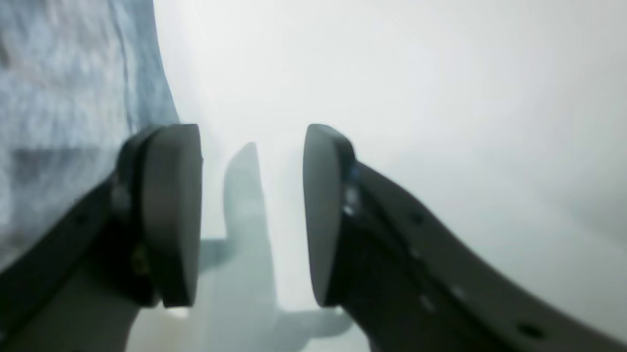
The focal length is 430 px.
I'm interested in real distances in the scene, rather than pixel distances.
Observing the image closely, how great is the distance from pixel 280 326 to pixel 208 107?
0.10 metres

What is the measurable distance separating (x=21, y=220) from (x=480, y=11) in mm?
174

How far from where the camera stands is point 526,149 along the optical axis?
0.633ft

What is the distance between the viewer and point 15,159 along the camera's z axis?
121 mm

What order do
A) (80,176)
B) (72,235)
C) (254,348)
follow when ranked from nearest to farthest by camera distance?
(72,235)
(80,176)
(254,348)

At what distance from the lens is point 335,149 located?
0.298 feet

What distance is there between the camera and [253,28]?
0.14 m

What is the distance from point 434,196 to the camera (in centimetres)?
18.3

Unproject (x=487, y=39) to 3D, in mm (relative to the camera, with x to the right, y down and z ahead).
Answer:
(66, -53, 171)

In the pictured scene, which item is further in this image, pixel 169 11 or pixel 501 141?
pixel 501 141

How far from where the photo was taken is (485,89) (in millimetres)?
177

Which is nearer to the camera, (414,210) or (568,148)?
(414,210)

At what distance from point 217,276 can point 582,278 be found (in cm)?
18.7

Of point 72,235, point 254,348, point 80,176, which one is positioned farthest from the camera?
point 254,348

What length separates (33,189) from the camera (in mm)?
121

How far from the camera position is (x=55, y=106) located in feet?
0.40

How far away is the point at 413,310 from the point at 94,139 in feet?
0.34

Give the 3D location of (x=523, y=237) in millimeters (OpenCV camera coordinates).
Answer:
(96, 29, 207)

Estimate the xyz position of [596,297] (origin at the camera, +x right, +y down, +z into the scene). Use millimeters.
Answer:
(148, 64, 237)

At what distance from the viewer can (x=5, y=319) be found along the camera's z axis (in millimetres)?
52

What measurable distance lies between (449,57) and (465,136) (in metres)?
0.03

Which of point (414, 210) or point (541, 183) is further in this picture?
point (541, 183)

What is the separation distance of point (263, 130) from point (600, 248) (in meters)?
0.18
